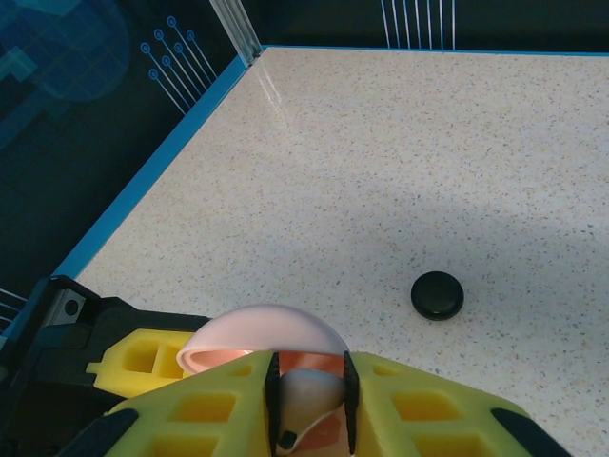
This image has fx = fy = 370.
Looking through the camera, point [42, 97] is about 21.4 inches away.
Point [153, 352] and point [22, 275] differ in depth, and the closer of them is point [153, 352].
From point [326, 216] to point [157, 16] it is 19.3 inches.
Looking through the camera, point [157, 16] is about 25.5 inches away.
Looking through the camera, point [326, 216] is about 18.7 inches away.
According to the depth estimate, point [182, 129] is 28.1 inches from the camera.
